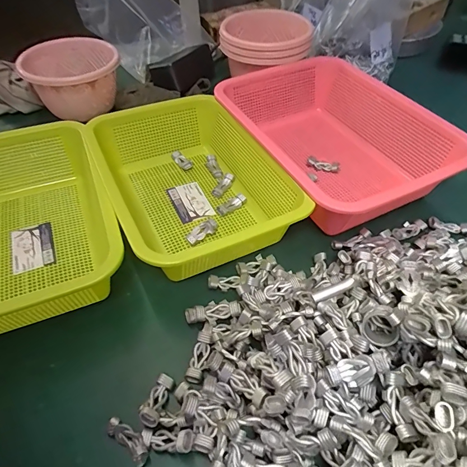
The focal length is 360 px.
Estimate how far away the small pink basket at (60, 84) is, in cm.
58.0
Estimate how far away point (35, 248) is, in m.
0.411
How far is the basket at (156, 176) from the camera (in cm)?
43.7
